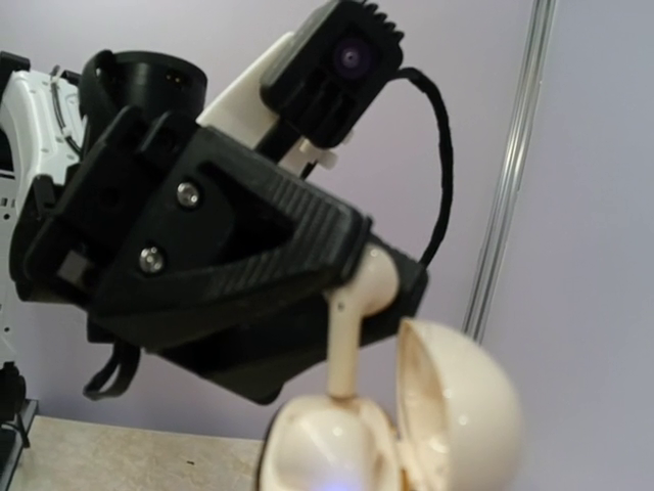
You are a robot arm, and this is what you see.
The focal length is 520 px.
> Is pixel (564, 305) nearer to the camera than pixel (289, 72), or the other way round?
pixel (289, 72)
> Farther one, pixel (323, 137) or pixel (280, 342)?
pixel (323, 137)
> Distance of pixel (323, 137) relative to pixel (564, 305), in cm? Number only.
72.8
> For this image, determine the depth of pixel (545, 308). Report lengths in cm. Number only.
82.9
